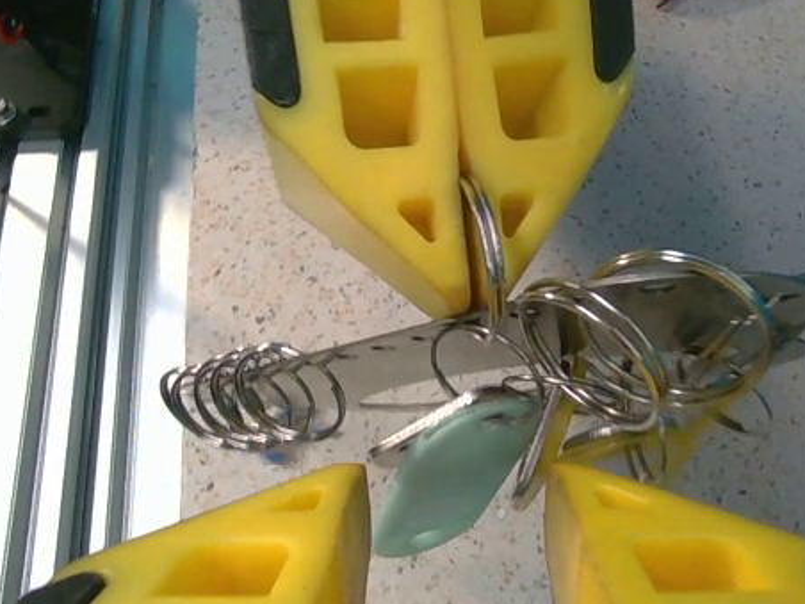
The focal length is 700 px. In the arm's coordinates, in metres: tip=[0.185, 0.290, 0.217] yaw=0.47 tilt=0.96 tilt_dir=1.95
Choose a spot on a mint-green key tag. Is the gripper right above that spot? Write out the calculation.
Mint-green key tag: pixel (458, 457)
Where the gripper would land: (432, 528)
Error right in the picture ~ 0.003 m
Error up in the picture ~ 0.010 m
Picture right, in the arm's axes = (cos(yaw), sin(yaw)) = (cos(0.47), sin(0.47)) = (0.892, 0.453)
Picture up, in the arm's axes = (-sin(yaw), cos(yaw)) = (-0.453, 0.892)
Move = error right * picture right + error up * picture up = 0.003 * (0.892, 0.453) + 0.010 * (-0.453, 0.892) = (-0.002, 0.010) m
Target = tip + move = (0.185, 0.290) + (-0.002, 0.010) = (0.183, 0.300) m
Length of the move = sqrt((-0.002)**2 + 0.010**2) = 0.010 m
Lined up (within 0.02 m)? 0.010 < 0.02, so yes
